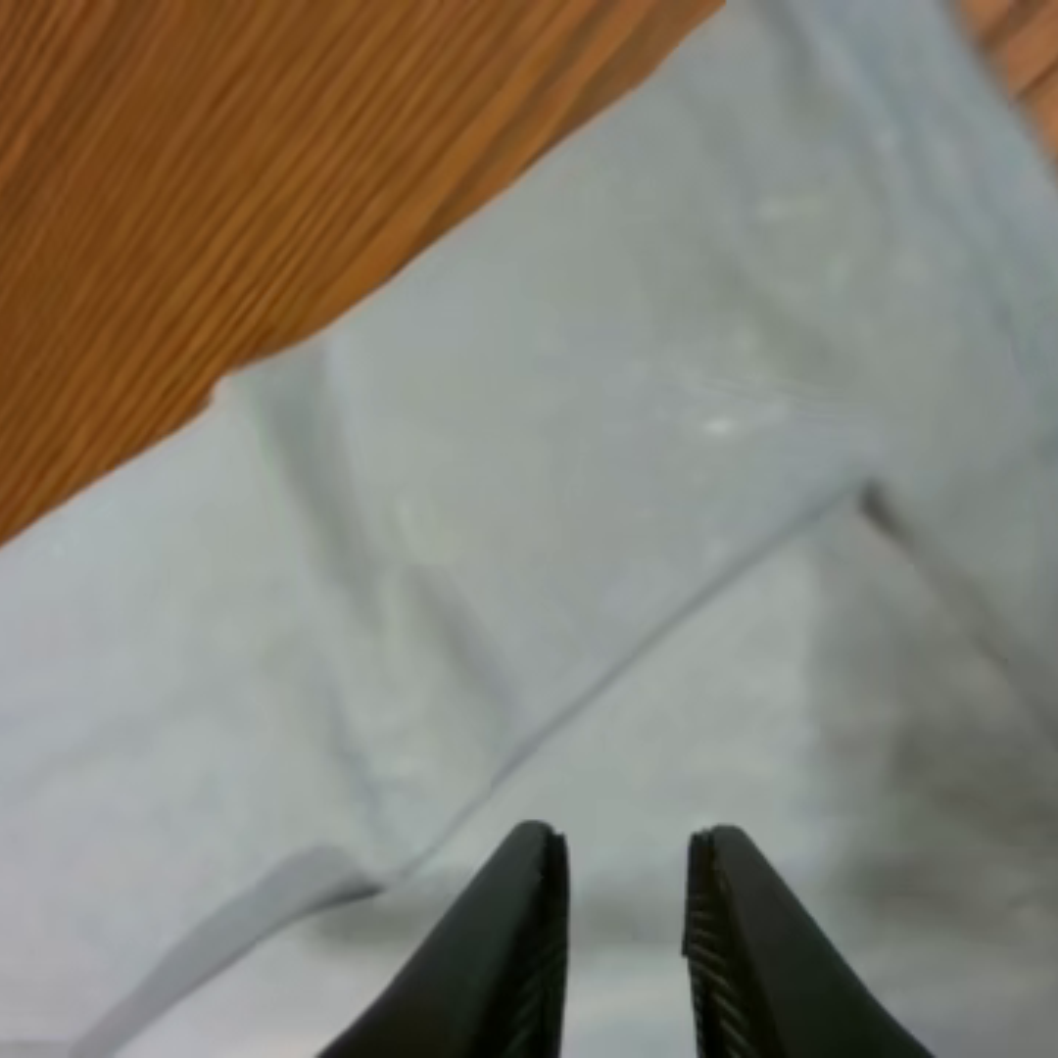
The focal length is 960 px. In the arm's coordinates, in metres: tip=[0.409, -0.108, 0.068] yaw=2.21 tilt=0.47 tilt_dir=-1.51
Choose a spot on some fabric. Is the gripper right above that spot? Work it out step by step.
Fabric: at (695, 533)
Going straight down, the gripper lands at: (797, 661)
Gap right in the image ~ -0.018 m
Gap up in the image ~ 0.021 m
Image right, in the arm's axes = (cos(yaw), sin(yaw)) = (cos(2.21), sin(2.21)) = (-0.597, 0.803)
Image up, in the arm's axes = (-sin(yaw), cos(yaw)) = (-0.803, -0.597)
Move = gap right * image right + gap up * image up = -0.018 * (-0.597, 0.803) + 0.021 * (-0.803, -0.597) = (-0.006, -0.027) m
Goal = tip + move = (0.409, -0.108) + (-0.006, -0.027) = (0.403, -0.135) m
Distance to move = sqrt((-0.006)**2 + (-0.027)**2) = 0.028 m
Lined up (within 0.02 m)? 0.028 >= 0.02, so no
